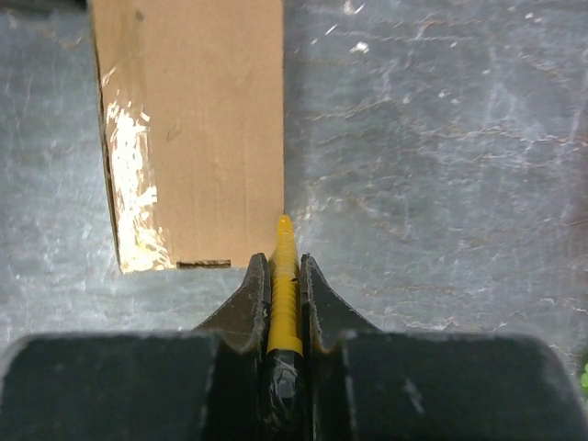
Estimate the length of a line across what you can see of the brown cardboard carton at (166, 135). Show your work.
Actual size ≈ 8.9 cm
Edge pixels: (103, 136), (282, 135)
Size in pixels = √((282 − 103)² + (136 − 135)²) = 179 px
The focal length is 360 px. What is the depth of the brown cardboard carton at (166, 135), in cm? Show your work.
Distance = focal length × actual size / size in pixels = 360 × 8.9 / 179 = 17.9 cm
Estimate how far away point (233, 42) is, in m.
0.174
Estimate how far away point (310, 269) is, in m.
0.126
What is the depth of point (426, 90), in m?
0.243
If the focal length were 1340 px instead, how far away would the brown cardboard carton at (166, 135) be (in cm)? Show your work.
Distance = focal length × actual size / size in pixels = 1340 × 8.9 / 179 = 66.6 cm
